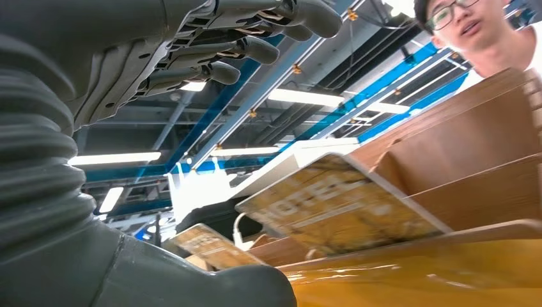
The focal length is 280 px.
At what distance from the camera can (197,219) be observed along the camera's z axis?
2.377 ft

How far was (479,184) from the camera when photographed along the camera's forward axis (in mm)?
102

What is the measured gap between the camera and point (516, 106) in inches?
6.30

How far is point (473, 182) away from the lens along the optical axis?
104 mm

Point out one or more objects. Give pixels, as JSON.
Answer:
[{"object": "yellow hotel key card", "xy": [339, 204]}, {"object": "box", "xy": [459, 141]}]

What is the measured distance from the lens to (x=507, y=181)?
0.317 ft

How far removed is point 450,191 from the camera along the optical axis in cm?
11.0

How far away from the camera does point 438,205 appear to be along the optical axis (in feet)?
0.373
